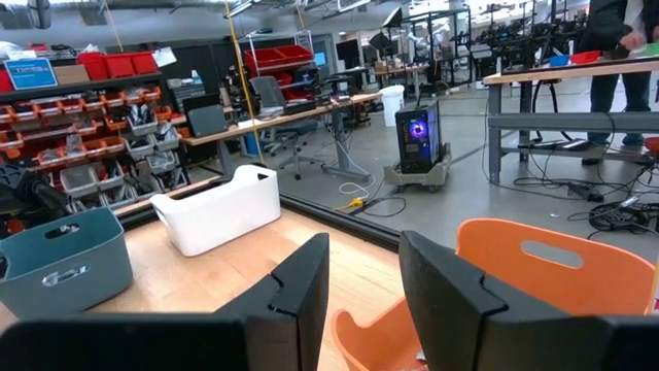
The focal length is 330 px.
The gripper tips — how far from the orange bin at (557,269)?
251 millimeters
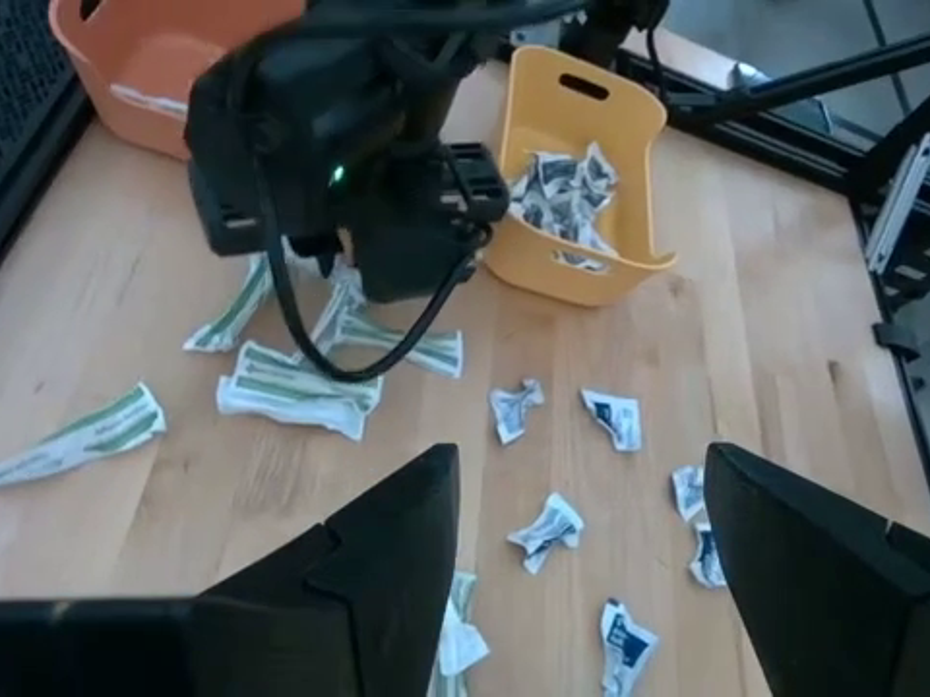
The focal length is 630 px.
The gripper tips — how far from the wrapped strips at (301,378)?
301 millimeters
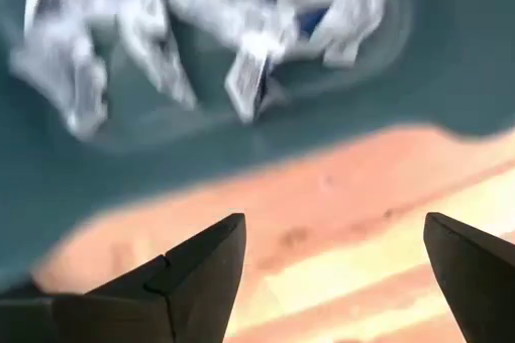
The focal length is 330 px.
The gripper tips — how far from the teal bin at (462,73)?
108 millimeters
